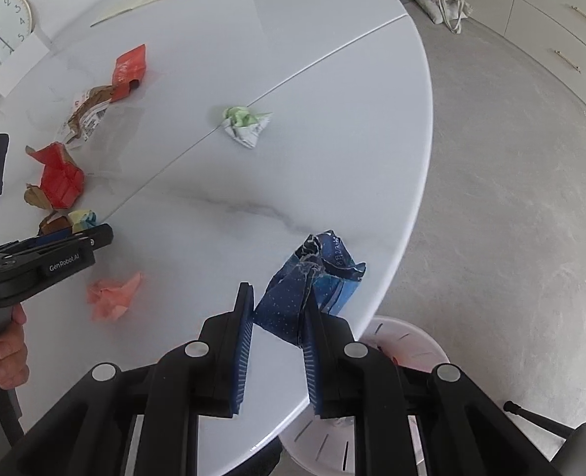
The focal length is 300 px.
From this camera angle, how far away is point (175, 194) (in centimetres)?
24.4

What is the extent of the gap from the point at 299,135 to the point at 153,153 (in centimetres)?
14.3

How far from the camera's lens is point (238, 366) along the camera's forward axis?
0.076m

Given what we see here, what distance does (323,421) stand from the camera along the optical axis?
19.20 inches

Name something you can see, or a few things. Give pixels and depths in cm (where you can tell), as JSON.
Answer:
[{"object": "blue wrapper", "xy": [315, 276], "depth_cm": 12.1}, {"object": "white bin", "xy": [398, 341]}]

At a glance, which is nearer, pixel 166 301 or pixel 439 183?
pixel 166 301

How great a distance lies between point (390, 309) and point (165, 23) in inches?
36.03

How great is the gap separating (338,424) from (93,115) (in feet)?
2.064

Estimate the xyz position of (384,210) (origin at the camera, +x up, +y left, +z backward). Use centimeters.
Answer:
(1.9, -6.4, -20.7)

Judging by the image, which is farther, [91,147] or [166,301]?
[91,147]

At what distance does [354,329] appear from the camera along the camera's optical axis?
186mm

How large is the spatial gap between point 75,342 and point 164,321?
108 mm

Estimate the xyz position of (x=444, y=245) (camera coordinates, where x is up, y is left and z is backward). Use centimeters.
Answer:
(-3.1, -49.8, -91.7)

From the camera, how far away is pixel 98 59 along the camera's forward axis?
1.236ft

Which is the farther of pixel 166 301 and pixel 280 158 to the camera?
pixel 280 158

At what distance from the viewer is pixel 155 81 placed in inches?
12.11

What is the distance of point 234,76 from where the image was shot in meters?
0.280

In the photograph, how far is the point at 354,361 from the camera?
0.251 ft
